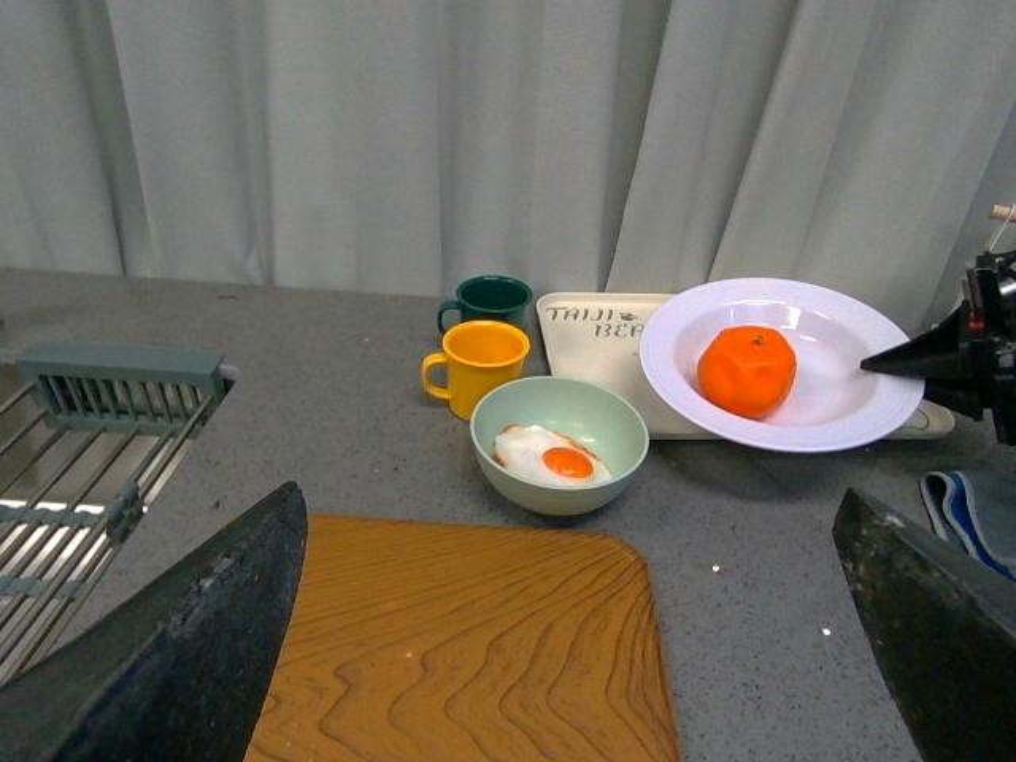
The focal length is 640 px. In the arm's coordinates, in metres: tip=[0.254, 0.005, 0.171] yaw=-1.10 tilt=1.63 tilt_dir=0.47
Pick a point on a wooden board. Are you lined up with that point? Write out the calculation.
Wooden board: at (461, 651)
Going straight down, the gripper lands: below the image
Gap right in the image ≈ -0.030 m
Gap up in the image ≈ 0.180 m
Image right, in the arm's axes = (cos(yaw), sin(yaw)) = (cos(-1.10), sin(-1.10)) = (0.454, -0.891)
Image up, in the arm's axes = (-sin(yaw), cos(yaw)) = (0.891, 0.454)
Move = gap right · image right + gap up · image up = -0.030 · (0.454, -0.891) + 0.180 · (0.891, 0.454) = (0.147, 0.108) m
New position = tip + move = (0.254, 0.005) + (0.147, 0.108) = (0.401, 0.113) m
Length of the move = √(0.147² + 0.108²) = 0.182 m
Lined up (within 0.02 m)? 0.182 ≥ 0.02, so no
